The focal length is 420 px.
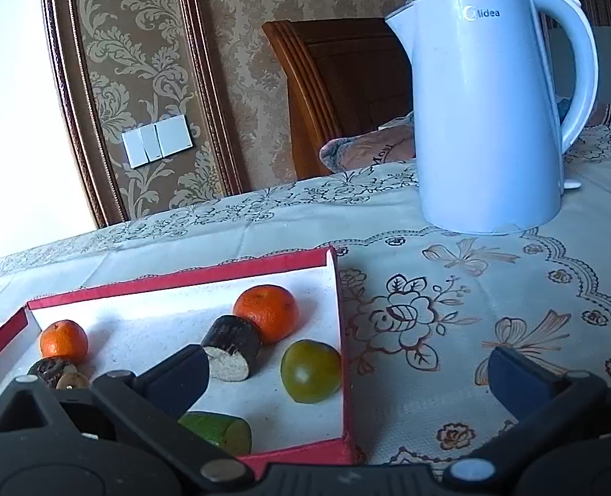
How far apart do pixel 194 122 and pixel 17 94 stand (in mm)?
473

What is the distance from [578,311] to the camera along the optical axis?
22.8 cm

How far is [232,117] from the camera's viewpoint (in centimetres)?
116.8

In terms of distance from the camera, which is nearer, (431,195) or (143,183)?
(431,195)

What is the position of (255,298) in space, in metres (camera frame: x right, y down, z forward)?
(-0.033, 0.033, 0.278)

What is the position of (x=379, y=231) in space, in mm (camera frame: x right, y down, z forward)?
(73, -16, 417)

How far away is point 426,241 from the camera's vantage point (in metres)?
0.37

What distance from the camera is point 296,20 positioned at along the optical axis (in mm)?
1251

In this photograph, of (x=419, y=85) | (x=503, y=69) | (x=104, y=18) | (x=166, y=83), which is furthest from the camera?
(x=166, y=83)

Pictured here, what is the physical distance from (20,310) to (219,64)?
3.104ft

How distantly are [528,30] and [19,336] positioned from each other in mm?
549

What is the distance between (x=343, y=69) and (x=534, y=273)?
115.6cm

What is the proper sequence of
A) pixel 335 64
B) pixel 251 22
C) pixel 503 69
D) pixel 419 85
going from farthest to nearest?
pixel 335 64, pixel 251 22, pixel 419 85, pixel 503 69

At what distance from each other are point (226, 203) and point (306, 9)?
0.97 metres

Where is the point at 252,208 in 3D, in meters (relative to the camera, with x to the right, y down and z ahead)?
(-0.074, -0.055, 0.585)

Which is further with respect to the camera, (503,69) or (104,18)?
(104,18)

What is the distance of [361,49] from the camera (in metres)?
1.34

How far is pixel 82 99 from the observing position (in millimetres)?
840

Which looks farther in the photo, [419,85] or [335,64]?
[335,64]

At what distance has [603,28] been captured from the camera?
2.40 m

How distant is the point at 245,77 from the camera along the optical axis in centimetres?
117.4

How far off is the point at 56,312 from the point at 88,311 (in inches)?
1.60

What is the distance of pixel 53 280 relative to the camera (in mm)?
503
